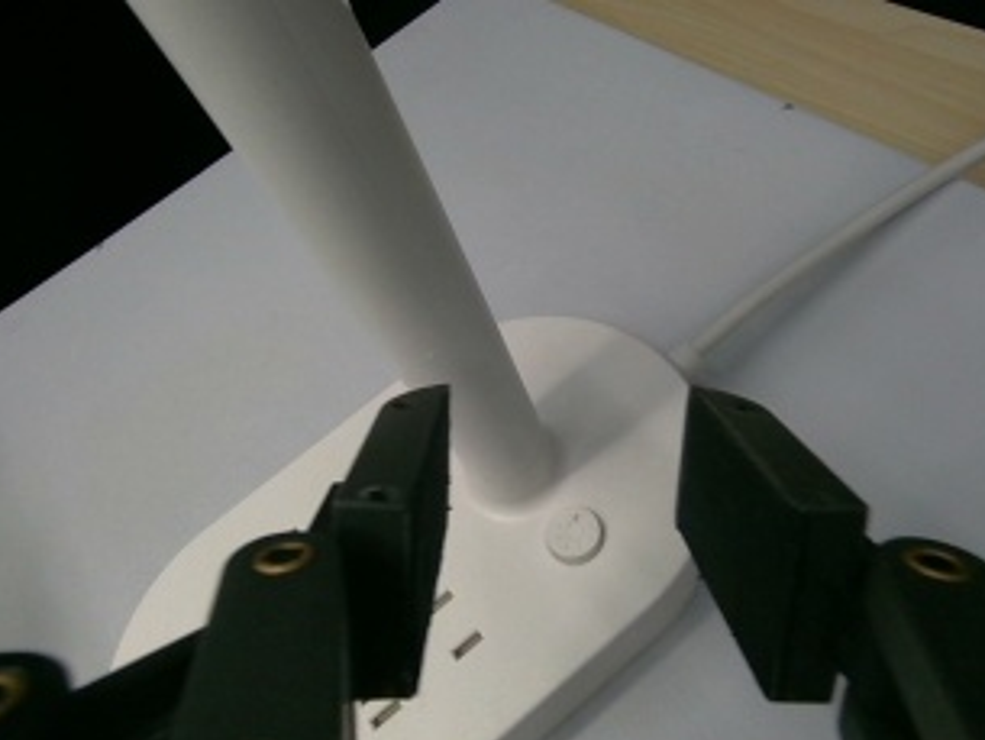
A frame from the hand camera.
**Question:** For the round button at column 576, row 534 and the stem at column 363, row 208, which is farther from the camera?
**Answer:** The round button

